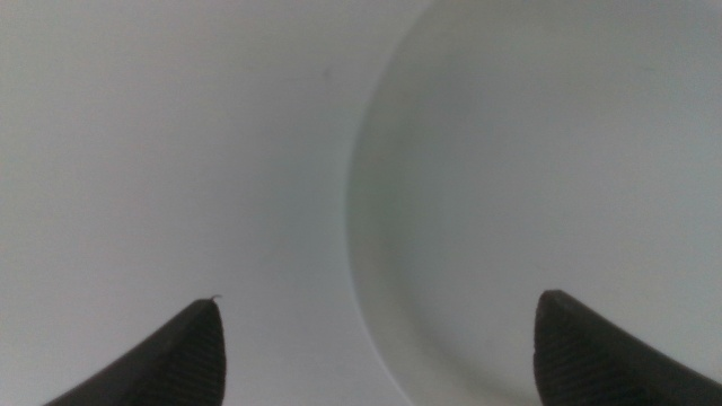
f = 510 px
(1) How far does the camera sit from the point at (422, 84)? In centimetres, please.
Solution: 17.7 cm
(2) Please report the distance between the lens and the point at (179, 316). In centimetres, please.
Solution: 10.8 cm
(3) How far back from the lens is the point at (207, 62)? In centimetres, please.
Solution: 17.4 cm
